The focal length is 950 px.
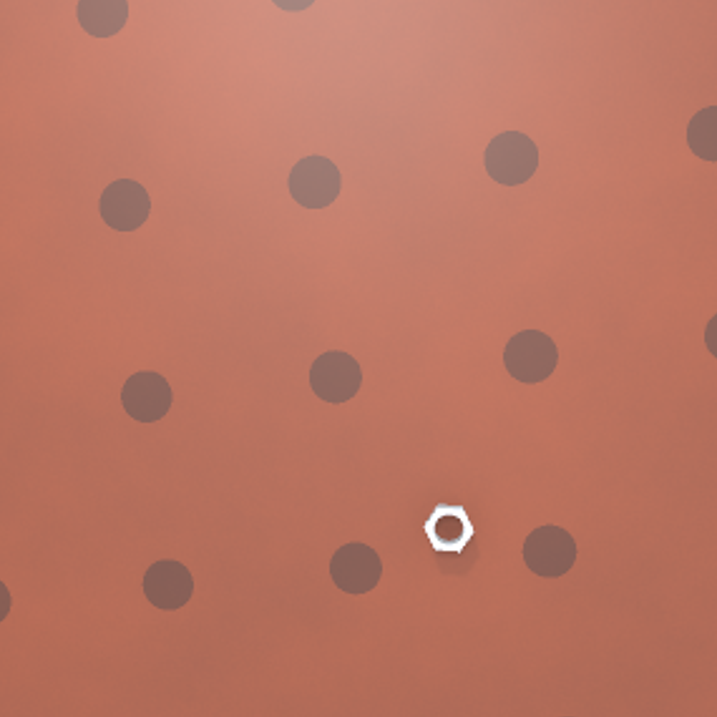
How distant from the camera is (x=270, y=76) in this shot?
8.69 inches

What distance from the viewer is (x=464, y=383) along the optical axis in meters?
0.22

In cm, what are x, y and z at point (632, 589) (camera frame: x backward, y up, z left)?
(-21.4, -5.3, -6.3)

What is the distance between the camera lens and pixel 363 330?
0.718ft

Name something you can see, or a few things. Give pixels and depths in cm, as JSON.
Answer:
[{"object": "nut", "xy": [456, 542], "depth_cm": 21.3}]

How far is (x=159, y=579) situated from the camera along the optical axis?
0.22 m

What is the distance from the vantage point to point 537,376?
216 mm

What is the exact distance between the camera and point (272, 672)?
221 mm

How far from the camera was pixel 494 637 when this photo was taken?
0.22 metres

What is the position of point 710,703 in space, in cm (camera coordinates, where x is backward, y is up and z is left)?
(-21.2, -7.9, -8.1)

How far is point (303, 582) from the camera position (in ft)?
0.72
